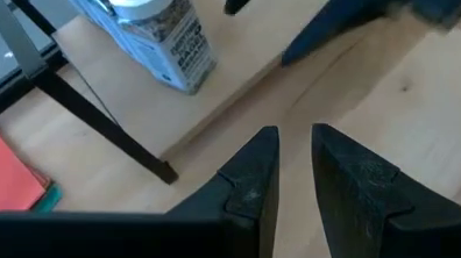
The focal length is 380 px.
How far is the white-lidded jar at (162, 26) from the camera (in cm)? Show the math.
True size ≈ 4.4 cm
Opposite edges: (138, 41), (193, 9)
Size in the image = √((193 - 138)² + (41 - 9)²) = 64 px
Depth = focal length × true size / size in the image = 380 × 4.4 / 64 = 26.1 cm
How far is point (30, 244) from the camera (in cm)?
3.5
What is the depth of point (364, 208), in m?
0.065
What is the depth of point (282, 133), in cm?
33.4
